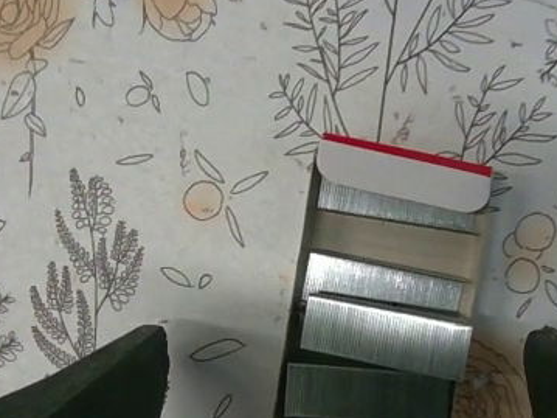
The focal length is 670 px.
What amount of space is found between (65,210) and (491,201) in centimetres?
9.8

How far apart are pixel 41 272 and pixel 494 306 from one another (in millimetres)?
106

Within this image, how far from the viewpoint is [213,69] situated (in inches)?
6.24

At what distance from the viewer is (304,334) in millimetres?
145

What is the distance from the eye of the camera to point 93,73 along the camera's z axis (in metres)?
0.16

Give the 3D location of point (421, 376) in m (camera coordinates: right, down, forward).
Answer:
(0.031, 0.037, 0.143)

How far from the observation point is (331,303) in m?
0.14

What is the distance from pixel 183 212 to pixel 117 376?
0.05 m

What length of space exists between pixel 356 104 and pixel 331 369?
0.06m

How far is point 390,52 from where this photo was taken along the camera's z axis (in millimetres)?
154

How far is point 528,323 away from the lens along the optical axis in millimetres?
149

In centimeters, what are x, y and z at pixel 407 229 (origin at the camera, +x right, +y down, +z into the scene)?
(2.8, 0.4, 14.3)

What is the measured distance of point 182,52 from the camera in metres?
0.16

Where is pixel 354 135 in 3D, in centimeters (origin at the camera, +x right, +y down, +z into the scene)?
(1.8, -1.6, 15.5)

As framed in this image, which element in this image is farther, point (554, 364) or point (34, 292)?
point (34, 292)

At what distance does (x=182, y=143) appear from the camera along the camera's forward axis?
0.16 m

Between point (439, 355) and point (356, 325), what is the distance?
1.9 cm

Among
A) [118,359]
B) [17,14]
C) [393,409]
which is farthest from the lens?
[17,14]

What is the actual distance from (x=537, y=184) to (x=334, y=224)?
0.158ft

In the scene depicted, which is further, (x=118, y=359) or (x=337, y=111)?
(x=337, y=111)

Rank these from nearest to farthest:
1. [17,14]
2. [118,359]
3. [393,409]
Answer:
[118,359]
[393,409]
[17,14]

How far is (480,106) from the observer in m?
0.15

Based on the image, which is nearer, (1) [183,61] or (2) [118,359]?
(2) [118,359]
